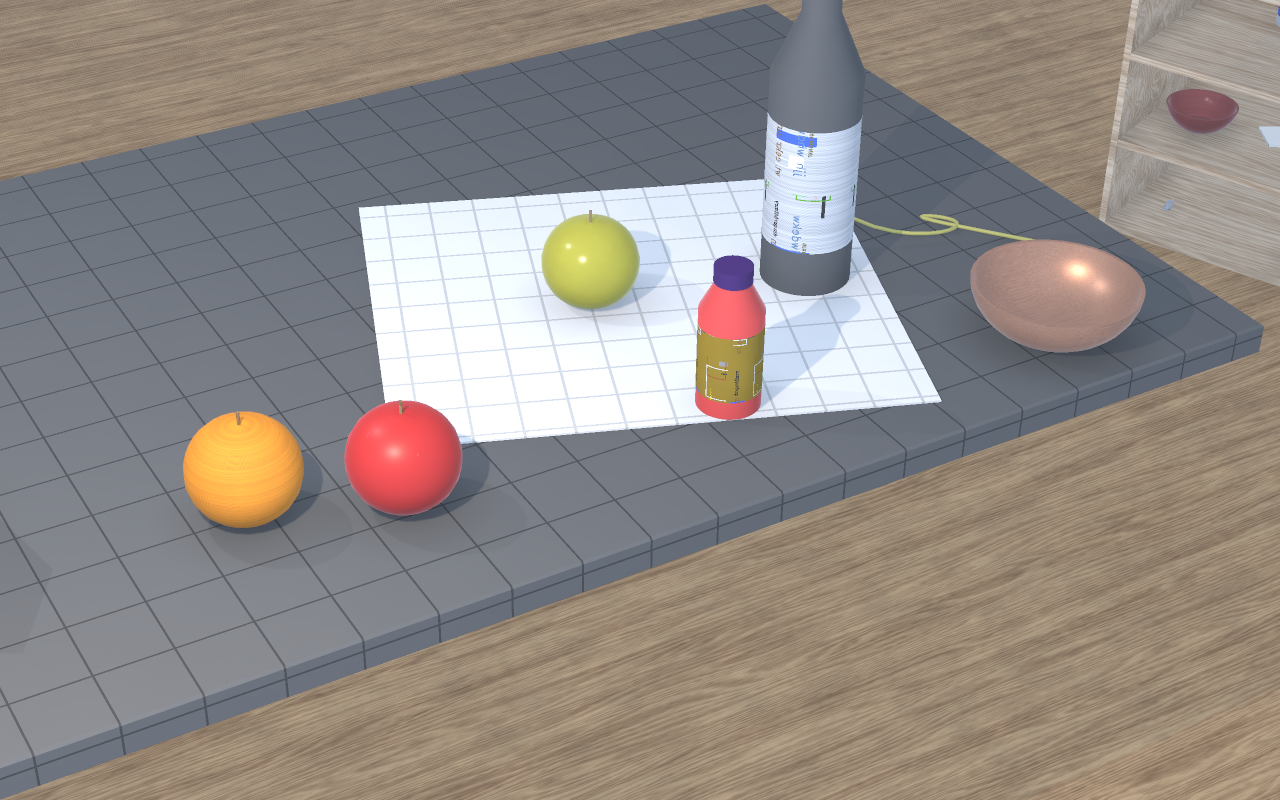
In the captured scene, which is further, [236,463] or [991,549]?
[991,549]

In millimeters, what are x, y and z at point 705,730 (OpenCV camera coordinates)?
(73, 367, 2397)

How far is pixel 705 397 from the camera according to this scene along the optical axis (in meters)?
1.633

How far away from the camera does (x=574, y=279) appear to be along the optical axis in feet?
5.652

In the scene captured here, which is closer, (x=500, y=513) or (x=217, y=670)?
(x=217, y=670)

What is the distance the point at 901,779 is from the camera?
233.6 centimetres

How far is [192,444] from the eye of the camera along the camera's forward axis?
149.2 centimetres

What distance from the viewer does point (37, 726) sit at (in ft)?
4.415

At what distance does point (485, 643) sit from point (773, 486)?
1.011 metres

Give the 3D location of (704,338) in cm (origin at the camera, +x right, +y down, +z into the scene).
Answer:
(4.8, -4.6, 160.7)

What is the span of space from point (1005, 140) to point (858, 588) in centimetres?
124.7

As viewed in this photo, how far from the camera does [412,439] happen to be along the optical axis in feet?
4.884

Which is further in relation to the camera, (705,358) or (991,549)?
(991,549)

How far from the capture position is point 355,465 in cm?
149.8

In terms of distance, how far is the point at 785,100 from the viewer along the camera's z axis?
170.1cm

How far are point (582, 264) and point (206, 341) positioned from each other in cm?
30.6

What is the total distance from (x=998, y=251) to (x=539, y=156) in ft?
1.503
